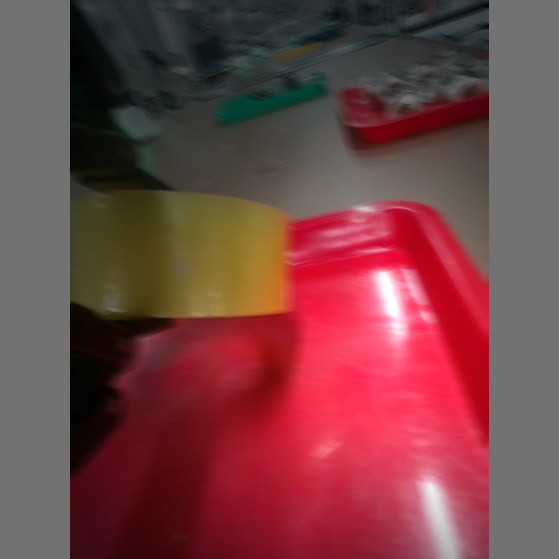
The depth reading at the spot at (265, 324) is 232 millimetres.
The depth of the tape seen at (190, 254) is 130 millimetres.
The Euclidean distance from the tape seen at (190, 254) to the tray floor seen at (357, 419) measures 108 millimetres.
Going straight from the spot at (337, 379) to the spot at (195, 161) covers 627 millimetres.
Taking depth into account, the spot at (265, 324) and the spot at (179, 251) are 114 millimetres apart.
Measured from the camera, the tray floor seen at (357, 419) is 160 millimetres away.
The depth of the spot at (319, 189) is 399 millimetres.
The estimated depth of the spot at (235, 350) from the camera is 220 millimetres.
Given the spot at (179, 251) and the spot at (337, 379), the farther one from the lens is the spot at (337, 379).
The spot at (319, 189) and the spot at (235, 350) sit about 248 millimetres from each other.
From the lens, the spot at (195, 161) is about 693 millimetres away.
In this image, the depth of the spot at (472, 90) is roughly 426 millimetres.
